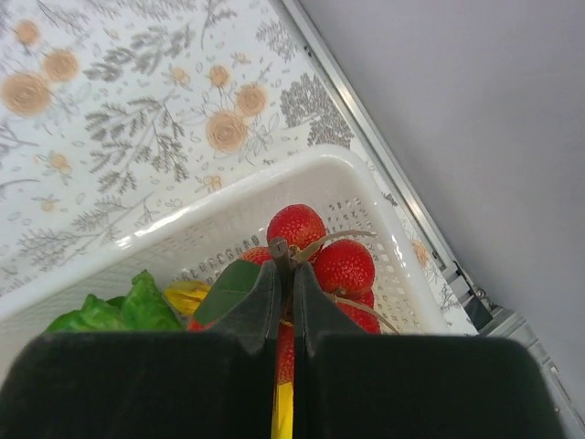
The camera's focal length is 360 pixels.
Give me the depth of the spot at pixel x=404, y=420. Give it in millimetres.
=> The spot at pixel x=404, y=420 sits about 29 millimetres away.
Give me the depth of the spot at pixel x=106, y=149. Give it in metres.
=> 0.336 metres or so.
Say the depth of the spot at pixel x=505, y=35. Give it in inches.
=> Roughly 9.0 inches.
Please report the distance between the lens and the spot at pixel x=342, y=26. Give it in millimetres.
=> I'd estimate 359 millimetres.
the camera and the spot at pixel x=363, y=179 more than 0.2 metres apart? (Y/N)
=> Y.
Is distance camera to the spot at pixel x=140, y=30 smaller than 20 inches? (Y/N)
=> Y.
